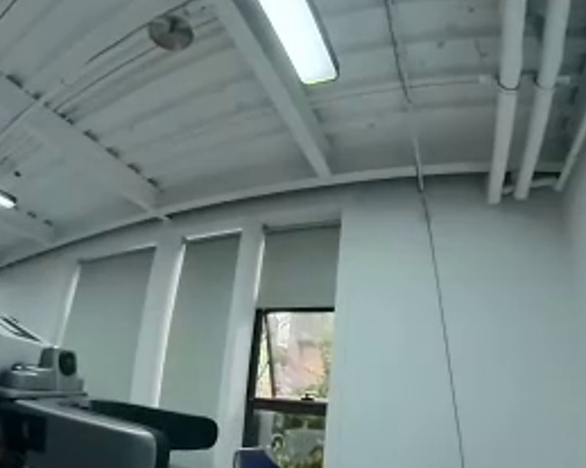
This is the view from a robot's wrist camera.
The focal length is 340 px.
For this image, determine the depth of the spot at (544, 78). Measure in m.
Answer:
1.34 m
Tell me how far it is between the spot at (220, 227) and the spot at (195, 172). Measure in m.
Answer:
0.53 m
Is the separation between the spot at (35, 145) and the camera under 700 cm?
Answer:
Yep
